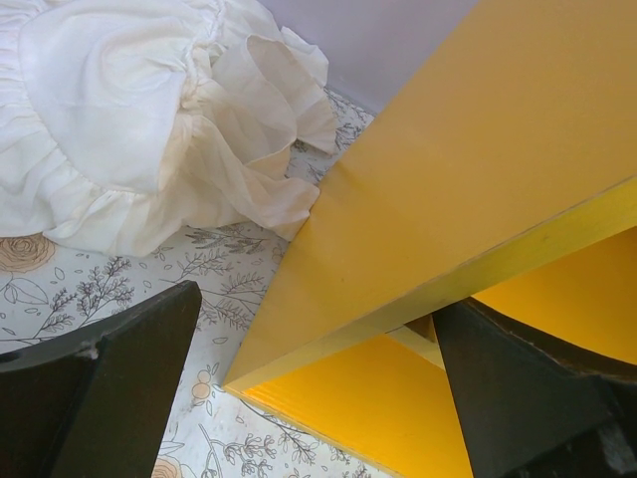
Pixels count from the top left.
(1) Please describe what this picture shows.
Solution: Two dark gripper fingers are close to a yellow box-like object with an open side, next to a crumpled white ruffled cloth on a surface with a floral print.
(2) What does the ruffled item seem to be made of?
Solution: It seems to be made of thin fabric.
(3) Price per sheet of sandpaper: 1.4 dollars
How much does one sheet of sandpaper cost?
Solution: One sheet of sandpaper costs 1.4 dollars.
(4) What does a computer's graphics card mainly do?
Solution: It mainly produces the images that are shown on the screen.
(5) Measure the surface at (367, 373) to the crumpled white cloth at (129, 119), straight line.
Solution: 0.265 meters
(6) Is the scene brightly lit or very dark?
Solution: Fairly bright
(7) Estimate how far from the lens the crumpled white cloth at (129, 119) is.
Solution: 0.233 meters
